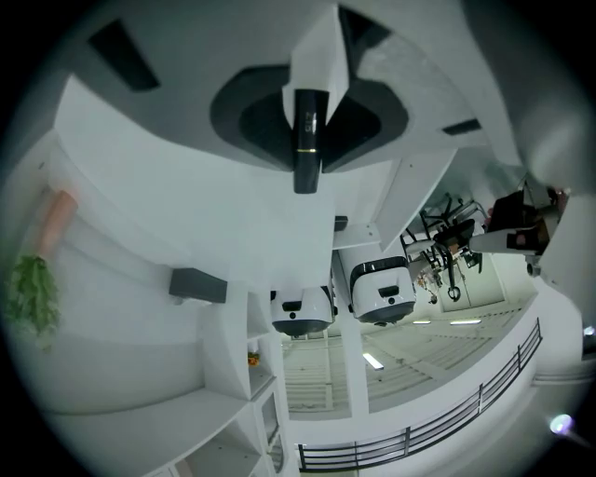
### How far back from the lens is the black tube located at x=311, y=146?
9.8 cm

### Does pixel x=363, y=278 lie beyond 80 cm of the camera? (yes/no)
yes

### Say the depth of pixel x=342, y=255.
135.0 cm

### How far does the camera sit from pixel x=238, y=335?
47.1 cm

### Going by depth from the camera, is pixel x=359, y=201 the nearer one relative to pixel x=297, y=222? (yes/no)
no

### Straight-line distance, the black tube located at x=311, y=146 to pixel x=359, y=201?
33.6 cm

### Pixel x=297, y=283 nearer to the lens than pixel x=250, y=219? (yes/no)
no

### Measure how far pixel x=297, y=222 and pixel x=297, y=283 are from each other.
51.0 cm

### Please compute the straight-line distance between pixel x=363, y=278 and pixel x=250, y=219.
109.3 cm

